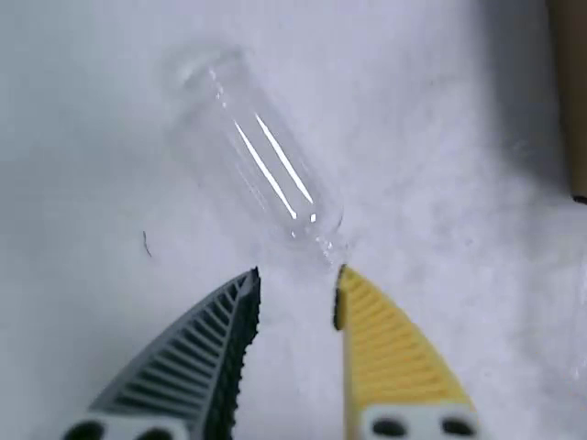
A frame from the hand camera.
Under 36 cm from the camera, point (437, 109)? Yes
Work out how far point (362, 99) is from point (98, 314). I need it in cm. No need to be exact. Number only. 20
Is it point (570, 294) or point (98, 314) that's closer to the camera? point (570, 294)
Estimate the distance that separates point (162, 57) and point (437, 109). I need it in cm. No need to be exact. Number only. 15
I want to know how far point (162, 57) is from the camera. I need it in cm. No need to be exact. Number only. 23
please estimate depth for point (317, 225)
I need it in cm. No need to be exact. Number only. 23
